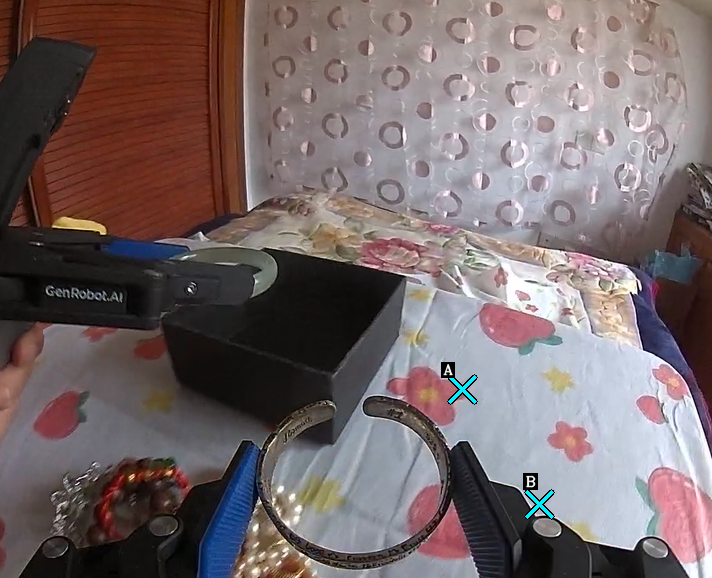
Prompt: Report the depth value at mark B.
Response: 180 mm

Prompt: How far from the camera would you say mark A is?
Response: 267 mm

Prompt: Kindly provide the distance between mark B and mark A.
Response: 103 mm

